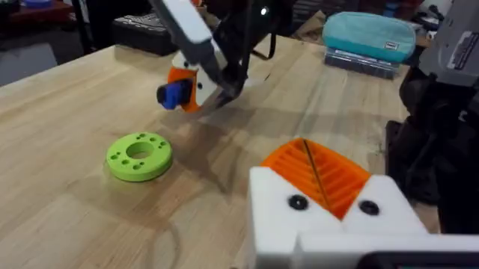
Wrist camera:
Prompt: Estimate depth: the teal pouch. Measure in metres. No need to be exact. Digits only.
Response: 0.74

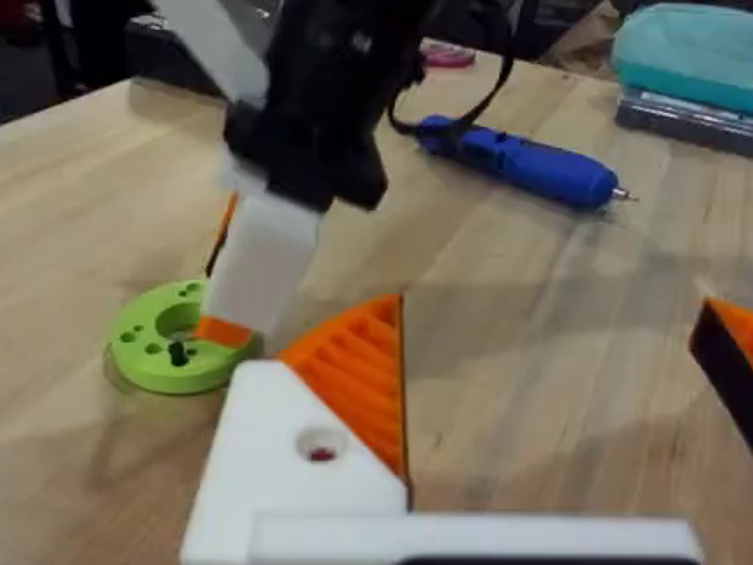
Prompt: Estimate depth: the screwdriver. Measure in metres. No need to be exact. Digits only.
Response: 0.58

